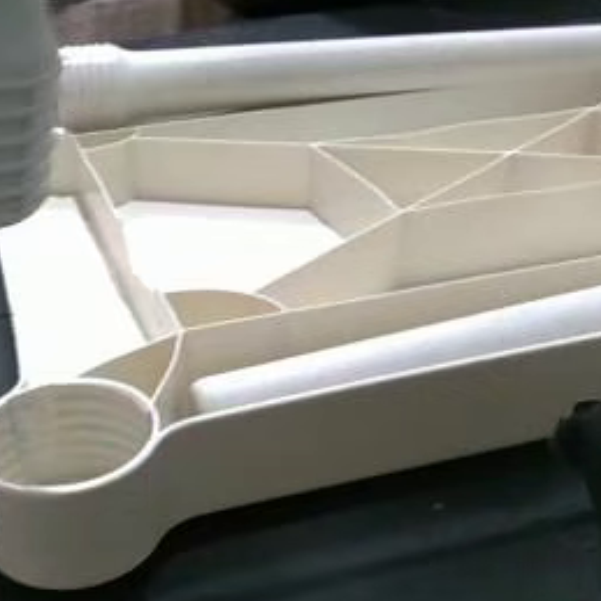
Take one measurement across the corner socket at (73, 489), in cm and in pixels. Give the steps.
True size ~ 5.6 cm
Edge pixels: (59, 387), (87, 584)
Apparent size = sqrt((87 - 59)**2 + (584 - 387)**2) = 199 px
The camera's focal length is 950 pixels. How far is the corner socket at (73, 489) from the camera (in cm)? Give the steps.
Distance from the camera = focal length * true size / apparent size = 950 * 5.6 / 199 = 26.7 cm
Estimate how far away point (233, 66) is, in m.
0.532
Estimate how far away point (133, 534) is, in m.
0.252
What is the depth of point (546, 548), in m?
0.255
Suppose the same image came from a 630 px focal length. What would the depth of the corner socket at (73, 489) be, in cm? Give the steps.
Distance from the camera = focal length * true size / apparent size = 630 * 5.6 / 199 = 17.7 cm
